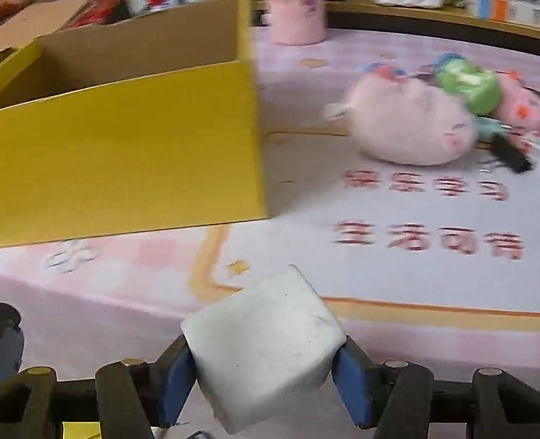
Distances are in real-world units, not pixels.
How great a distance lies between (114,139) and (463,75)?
0.31m

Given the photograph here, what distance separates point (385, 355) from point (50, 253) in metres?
0.25

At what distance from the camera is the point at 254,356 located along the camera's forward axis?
0.12 meters

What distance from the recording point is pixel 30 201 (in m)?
0.28

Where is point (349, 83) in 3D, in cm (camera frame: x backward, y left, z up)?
(-48.0, -9.3, 16.0)

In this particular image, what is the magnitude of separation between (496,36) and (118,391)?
2.485 feet

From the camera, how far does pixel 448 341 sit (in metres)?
0.22

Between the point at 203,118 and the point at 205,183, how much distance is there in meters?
0.05

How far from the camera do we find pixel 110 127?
0.25 meters

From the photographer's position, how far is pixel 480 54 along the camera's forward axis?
1.850 ft

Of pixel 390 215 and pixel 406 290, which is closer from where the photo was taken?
pixel 406 290

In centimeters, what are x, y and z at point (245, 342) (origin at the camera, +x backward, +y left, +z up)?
(-12.3, 0.7, -3.6)

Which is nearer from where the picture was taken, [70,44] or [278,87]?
[70,44]

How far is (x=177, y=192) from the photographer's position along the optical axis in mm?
288

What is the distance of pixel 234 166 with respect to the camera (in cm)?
27.9

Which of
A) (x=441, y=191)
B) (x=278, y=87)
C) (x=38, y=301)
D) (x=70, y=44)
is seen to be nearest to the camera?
(x=38, y=301)

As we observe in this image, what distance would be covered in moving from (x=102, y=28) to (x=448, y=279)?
0.40m

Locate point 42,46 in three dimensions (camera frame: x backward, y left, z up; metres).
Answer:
(-0.396, 0.248, 0.195)

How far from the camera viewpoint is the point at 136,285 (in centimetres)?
26.8

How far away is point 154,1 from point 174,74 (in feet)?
1.95

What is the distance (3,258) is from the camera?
0.30 m

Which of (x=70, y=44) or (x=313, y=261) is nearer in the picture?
(x=313, y=261)

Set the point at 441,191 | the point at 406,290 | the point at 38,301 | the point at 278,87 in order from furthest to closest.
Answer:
the point at 278,87 → the point at 441,191 → the point at 38,301 → the point at 406,290
